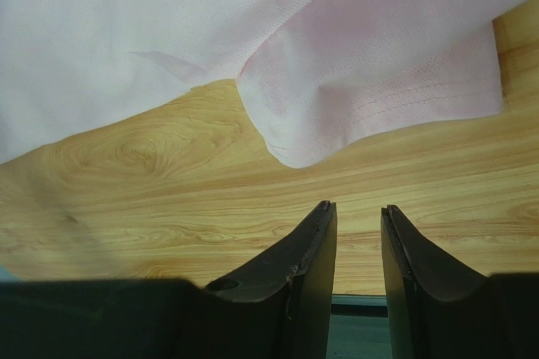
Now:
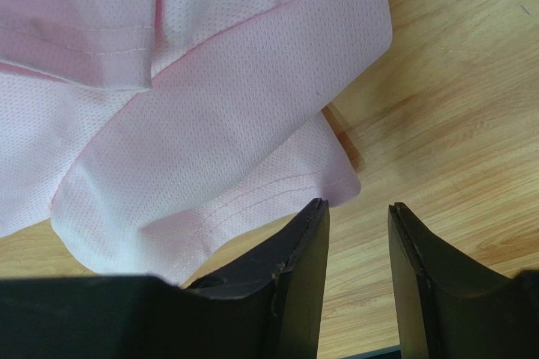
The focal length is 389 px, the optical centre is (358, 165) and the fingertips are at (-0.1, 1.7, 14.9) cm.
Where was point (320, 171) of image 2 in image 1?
[474, 81]
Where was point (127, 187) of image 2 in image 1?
[322, 49]
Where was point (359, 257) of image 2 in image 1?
[470, 188]
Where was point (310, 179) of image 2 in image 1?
[461, 87]
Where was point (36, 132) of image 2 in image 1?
out of view
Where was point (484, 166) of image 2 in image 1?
out of view
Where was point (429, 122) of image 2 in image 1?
out of view
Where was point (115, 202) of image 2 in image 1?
[308, 60]
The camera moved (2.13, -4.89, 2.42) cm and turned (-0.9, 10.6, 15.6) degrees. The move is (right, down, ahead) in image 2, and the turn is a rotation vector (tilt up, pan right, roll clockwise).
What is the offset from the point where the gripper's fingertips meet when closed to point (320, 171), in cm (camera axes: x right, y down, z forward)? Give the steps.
In image 1: (474, 81)
Lens distortion: small
Without the rotation = (474, 81) rotated by (0.9, -10.6, -15.6) degrees = (374, 60)
Disparity in y = 60 - 171 = -111 px
Pixels from centre = 60 - 165 = -105 px
Depth = (focal length * move down - pixels from centre * move ahead) / disparity = (389 * (-4.89) - (-105) * 2.42) / (-111) = (-1902.21 - (-254.1)) / (-111) = -1648.11 / (-111) = 14.8 cm
Right of the camera = (x - centre x) * depth / focal length = (320 - 358) * 14.8 / 389 = -1.4 cm
Down from the camera = (y - centre y) * depth / focal length = (171 - 165) * 14.8 / 389 = 0.2 cm
From the fingertips = (right, down, depth) - fingertips = (-1.4, 0.2, 14.8) - (-0.1, 1.7, 14.9) = (-1.3, -1.5, -0.1) cm
Between the fingers? maybe
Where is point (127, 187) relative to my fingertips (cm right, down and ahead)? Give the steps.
In image 1: (322, 49)
Lens distortion: small
Without the rotation = (322, 49) rotated by (0.9, -10.6, -15.6) degrees = (215, 62)
Disparity in y = 62 - 187 = -125 px
Pixels from centre = 62 - 165 = -103 px
Depth = (focal length * move down - pixels from centre * move ahead) / disparity = (389 * (-4.89) - (-103) * 2.42) / (-125) = (-1902.21 - (-249.26)) / (-125) = -1652.95 / (-125) = 13.2 cm
Right of the camera = (x - centre x) * depth / focal length = (127 - 358) * 13.2 / 389 = -7.8 cm
Down from the camera = (y - centre y) * depth / focal length = (187 - 165) * 13.2 / 389 = 0.7 cm
From the fingertips = (right, down, depth) - fingertips = (-7.8, 0.7, 13.2) - (-0.1, 1.7, 14.9) = (-7.7, -1.0, -1.7) cm
Between the fingers? no
